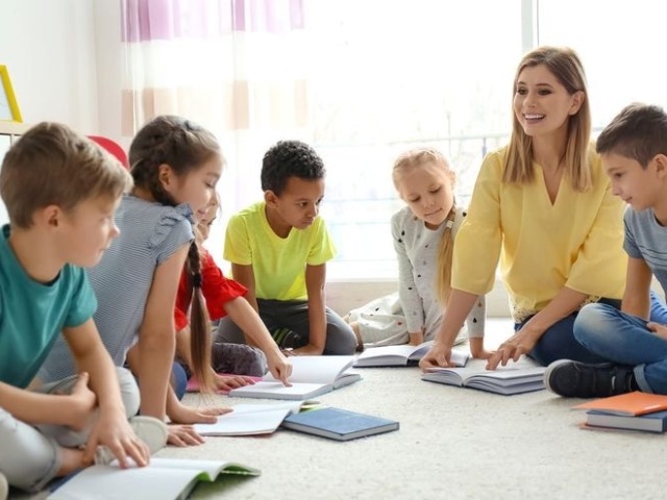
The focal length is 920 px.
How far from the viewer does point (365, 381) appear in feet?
6.98

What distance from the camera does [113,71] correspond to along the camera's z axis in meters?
3.66

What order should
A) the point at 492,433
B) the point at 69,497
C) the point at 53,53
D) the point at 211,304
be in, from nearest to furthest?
1. the point at 69,497
2. the point at 492,433
3. the point at 211,304
4. the point at 53,53

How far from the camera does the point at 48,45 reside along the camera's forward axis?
11.1 ft

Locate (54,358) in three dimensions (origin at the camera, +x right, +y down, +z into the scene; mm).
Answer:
(-468, 183, 1541)

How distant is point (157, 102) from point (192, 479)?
8.34 feet

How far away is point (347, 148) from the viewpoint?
372 centimetres

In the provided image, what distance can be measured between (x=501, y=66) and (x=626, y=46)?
0.47m

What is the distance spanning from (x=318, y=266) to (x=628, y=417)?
3.78 feet

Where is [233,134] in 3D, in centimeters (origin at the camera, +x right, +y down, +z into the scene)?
(-38, -43, 346)

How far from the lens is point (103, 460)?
1287mm

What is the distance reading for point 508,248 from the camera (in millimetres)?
2316

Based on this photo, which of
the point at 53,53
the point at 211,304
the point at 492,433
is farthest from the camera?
the point at 53,53

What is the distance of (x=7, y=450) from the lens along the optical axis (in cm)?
122

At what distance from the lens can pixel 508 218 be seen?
2.26 m

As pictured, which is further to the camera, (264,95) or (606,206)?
(264,95)

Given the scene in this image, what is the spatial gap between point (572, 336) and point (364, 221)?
5.63 ft

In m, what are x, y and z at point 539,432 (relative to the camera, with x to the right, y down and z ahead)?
(0.35, 0.31, 1.57)

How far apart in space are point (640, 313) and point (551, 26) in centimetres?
182

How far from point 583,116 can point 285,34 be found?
158 centimetres

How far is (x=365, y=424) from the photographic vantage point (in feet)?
5.20

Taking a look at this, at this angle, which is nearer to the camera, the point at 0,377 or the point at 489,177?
the point at 0,377

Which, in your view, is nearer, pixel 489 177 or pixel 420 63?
pixel 489 177
